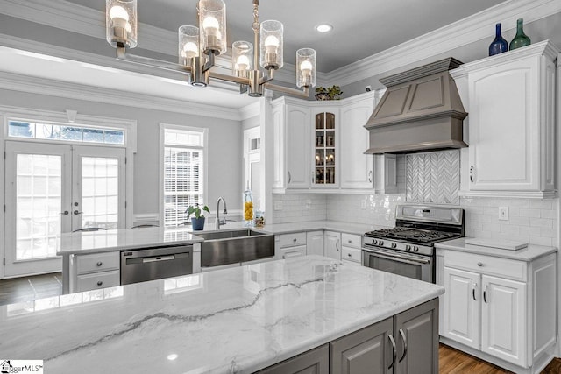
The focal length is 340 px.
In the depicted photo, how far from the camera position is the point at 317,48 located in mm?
4016

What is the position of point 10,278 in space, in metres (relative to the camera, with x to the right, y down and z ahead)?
(-4.06, 1.38, 5.07)

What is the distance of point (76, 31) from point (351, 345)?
3.49 metres

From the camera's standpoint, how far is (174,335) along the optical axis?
104 centimetres

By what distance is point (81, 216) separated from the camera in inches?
217

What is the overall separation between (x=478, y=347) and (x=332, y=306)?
2.09m

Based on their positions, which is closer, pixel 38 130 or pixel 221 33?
pixel 221 33

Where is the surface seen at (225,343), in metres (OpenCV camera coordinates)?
(-0.16, 0.46, 0.99)

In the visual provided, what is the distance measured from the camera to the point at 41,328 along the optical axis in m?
1.08

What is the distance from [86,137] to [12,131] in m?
0.96

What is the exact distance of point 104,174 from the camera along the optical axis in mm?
5695

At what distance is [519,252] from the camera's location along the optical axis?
99.8 inches

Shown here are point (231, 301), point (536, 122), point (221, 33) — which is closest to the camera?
point (231, 301)

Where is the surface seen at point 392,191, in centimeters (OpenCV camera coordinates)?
(127, 5, 384)

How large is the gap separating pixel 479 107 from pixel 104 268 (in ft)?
10.9

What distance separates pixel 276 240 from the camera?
3.70 metres

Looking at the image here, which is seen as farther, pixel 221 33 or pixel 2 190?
pixel 2 190

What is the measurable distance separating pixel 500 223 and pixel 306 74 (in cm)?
228

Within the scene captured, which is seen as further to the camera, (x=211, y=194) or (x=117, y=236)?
(x=211, y=194)

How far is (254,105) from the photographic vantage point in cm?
647

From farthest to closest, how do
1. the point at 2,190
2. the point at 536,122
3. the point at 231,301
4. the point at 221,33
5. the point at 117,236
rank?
the point at 2,190 → the point at 117,236 → the point at 536,122 → the point at 221,33 → the point at 231,301

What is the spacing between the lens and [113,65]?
10.8 feet

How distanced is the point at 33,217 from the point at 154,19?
12.7 feet
